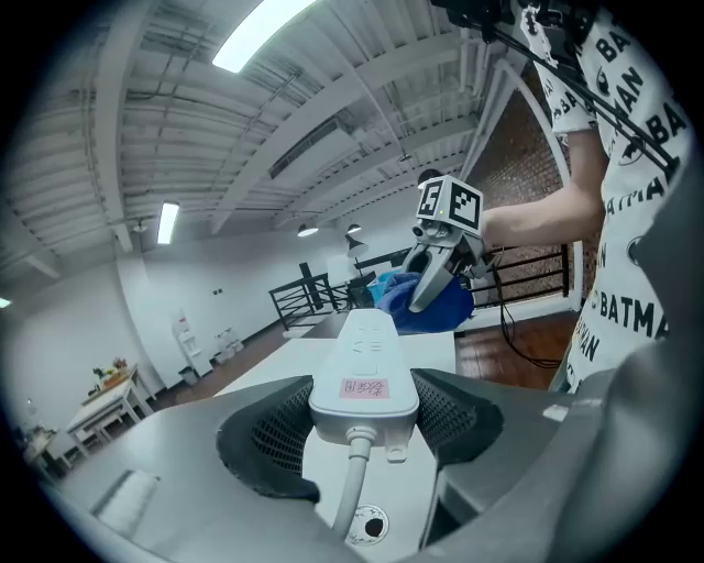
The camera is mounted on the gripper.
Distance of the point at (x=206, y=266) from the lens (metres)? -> 2.906 metres
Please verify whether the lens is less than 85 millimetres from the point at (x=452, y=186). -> no
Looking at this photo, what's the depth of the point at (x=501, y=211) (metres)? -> 0.192 metres
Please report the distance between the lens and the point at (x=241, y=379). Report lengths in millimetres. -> 567 millimetres
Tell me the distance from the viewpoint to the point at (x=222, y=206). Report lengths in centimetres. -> 252.7 centimetres
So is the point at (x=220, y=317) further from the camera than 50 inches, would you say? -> yes
